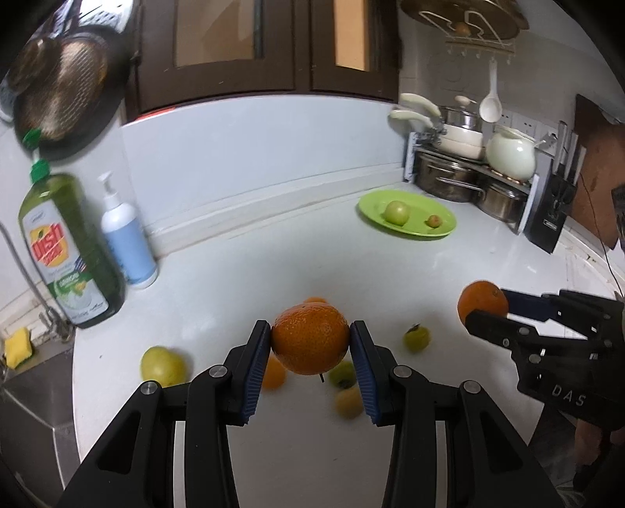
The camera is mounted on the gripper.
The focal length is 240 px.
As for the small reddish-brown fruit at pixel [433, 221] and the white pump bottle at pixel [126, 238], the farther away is the small reddish-brown fruit.
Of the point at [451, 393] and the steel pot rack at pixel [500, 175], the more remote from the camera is the steel pot rack at pixel [500, 175].
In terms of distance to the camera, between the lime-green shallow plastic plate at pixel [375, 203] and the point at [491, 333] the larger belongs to the lime-green shallow plastic plate at pixel [375, 203].
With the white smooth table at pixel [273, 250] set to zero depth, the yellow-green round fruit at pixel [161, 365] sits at -22 centimetres.
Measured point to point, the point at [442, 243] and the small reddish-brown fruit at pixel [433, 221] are 5 centimetres apart.
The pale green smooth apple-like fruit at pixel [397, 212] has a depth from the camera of 43 centimetres.
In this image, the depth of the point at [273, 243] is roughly 41 centimetres.
